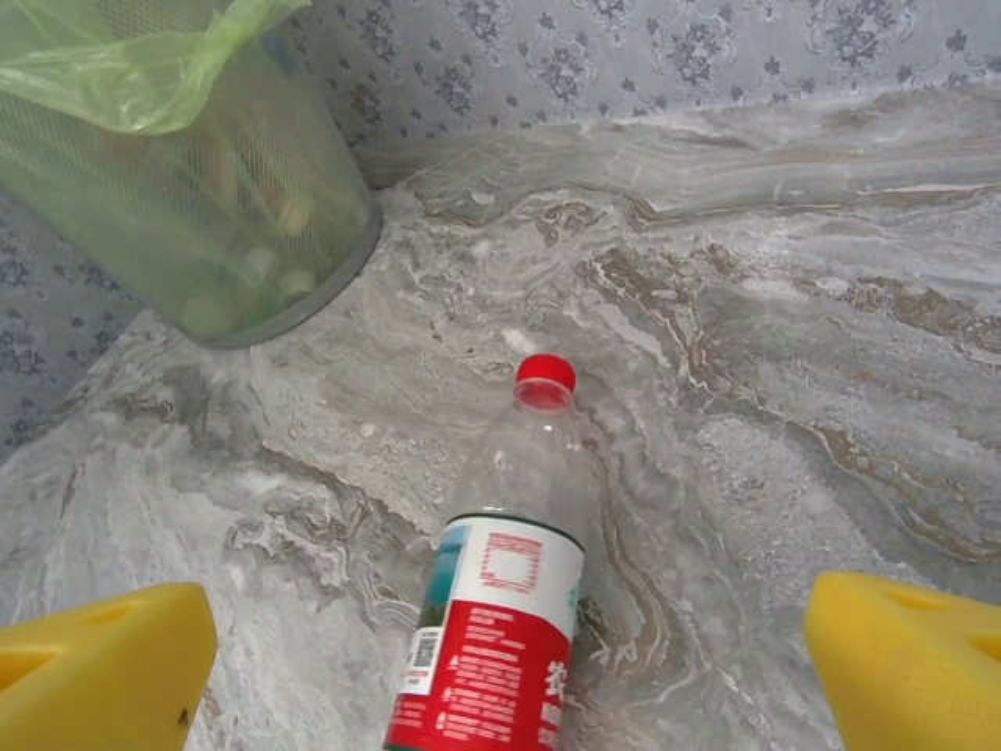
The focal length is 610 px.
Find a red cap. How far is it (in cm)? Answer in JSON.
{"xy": [540, 366], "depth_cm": 32.2}
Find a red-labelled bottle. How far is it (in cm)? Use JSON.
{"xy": [488, 664], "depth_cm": 22.0}
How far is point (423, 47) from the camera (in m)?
0.574
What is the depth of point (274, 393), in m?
0.457
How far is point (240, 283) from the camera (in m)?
0.465
